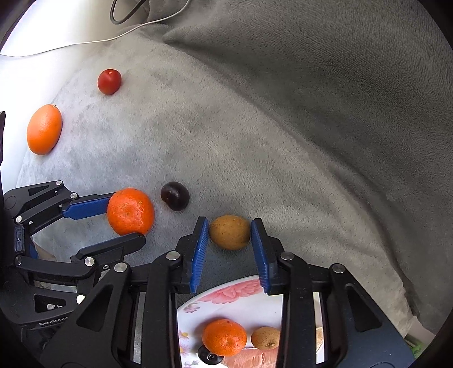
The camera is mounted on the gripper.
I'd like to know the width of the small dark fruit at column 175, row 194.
Best guess: 23 mm.

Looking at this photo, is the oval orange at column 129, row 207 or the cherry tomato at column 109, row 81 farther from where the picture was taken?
I think the cherry tomato.

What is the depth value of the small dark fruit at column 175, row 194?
Somewhere near 121 mm.

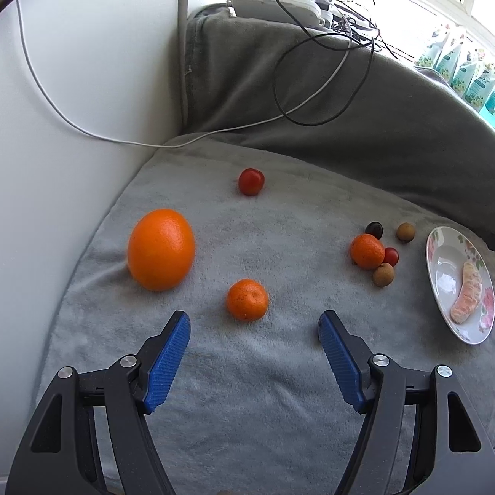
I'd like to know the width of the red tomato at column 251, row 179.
Best guess: 31 mm.

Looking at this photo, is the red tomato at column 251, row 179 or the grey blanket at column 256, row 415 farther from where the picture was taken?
I think the red tomato.

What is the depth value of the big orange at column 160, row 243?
Somewhere near 178 mm.

